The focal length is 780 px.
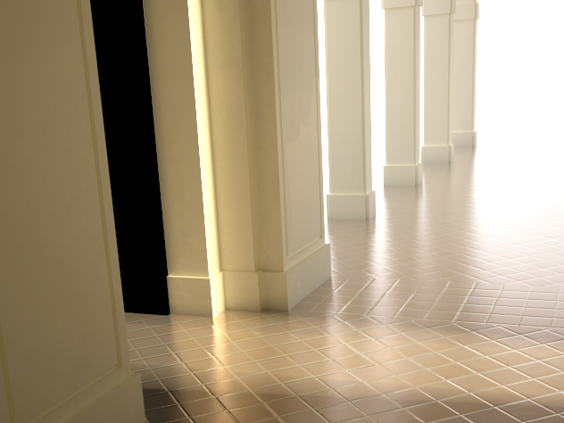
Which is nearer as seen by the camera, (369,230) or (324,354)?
(324,354)

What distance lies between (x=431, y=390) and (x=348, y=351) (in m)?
1.13

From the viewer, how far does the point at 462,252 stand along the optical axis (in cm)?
1074

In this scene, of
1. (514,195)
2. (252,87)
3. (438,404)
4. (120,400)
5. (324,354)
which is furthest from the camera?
(514,195)

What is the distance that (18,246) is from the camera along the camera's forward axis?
14.7 feet

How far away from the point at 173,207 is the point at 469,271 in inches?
149

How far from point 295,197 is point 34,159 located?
4418 millimetres

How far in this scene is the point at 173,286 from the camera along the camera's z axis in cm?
846

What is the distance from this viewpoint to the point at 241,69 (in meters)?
8.11

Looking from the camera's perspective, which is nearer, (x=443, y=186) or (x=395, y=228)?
(x=395, y=228)

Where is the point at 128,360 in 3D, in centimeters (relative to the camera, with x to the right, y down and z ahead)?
(-112, 109, 556)

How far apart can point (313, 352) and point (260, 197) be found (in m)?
1.98

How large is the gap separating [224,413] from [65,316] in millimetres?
1618

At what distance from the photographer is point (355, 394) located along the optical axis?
6.11m

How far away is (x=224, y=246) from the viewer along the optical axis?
8.54 m

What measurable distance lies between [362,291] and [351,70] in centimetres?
517

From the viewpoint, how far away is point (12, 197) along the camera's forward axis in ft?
14.6

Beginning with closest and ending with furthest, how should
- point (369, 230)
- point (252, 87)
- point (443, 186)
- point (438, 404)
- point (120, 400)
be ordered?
1. point (120, 400)
2. point (438, 404)
3. point (252, 87)
4. point (369, 230)
5. point (443, 186)

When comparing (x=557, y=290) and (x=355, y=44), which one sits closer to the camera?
(x=557, y=290)

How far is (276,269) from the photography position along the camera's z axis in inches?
333

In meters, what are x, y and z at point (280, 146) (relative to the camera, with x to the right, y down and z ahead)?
(-0.02, -0.66, 8.29)

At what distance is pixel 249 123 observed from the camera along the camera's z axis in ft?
27.2

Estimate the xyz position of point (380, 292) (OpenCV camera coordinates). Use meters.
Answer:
(1.12, 0.93, 8.99)
